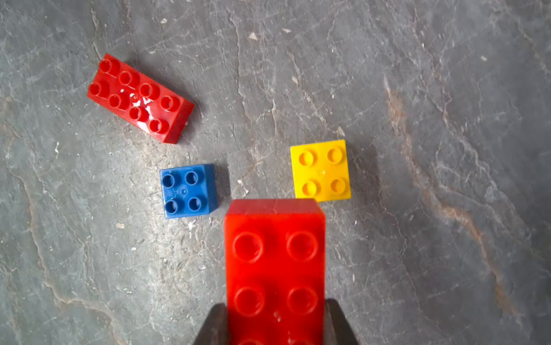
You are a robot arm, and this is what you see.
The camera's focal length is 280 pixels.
1. how far is it the point at (447, 228) to the point at (94, 113)
[centimeters]
Between the point at (447, 228) and the point at (94, 113), the distance is 26.8 cm.
2. Depth of the point at (490, 323) from the viewer? [centimeters]
The point at (490, 323) sits 19.4 cm from the camera.
3. If I'm looking through this camera, how far away is the point at (284, 5)? [centimeters]
The distance from the camera to the point at (284, 5) comes out to 19.5 cm.
4. How distant is the point at (252, 164) from the point at (490, 323)? [centimeters]
The distance of the point at (490, 323) from the point at (252, 164) is about 19.4 cm.
5. Please report the distance between the lens and the point at (94, 113). [centimeters]
The distance from the camera to the point at (94, 113) comes out to 20.9 cm.
6. Does the gap between the lens and the point at (153, 84) exceed 40 cm?
No
7. Say how far the point at (284, 5) is from the point at (37, 55). [centimeters]
Measured point to point, the point at (284, 5) and the point at (37, 55) are 19.2 cm apart.
